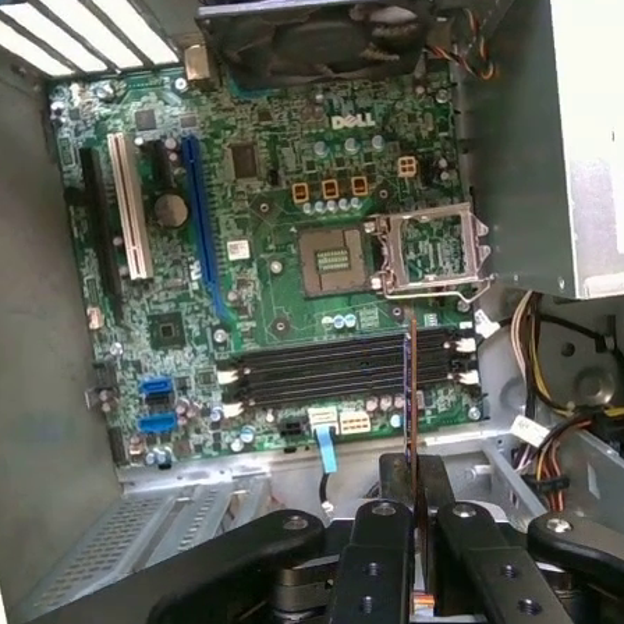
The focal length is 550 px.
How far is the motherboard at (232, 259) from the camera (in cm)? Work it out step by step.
Actual size ~ 25.0 cm
Endpoints: (81, 279), (481, 228)
Size in the image = sqrt((481 - 81)**2 + (279 - 228)**2) = 403 px
Distance = focal length * actual size / size in the image = 550 * 25.0 / 403 = 34.1 cm
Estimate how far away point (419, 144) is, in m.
0.344
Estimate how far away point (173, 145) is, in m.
0.325
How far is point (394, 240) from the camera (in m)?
0.344
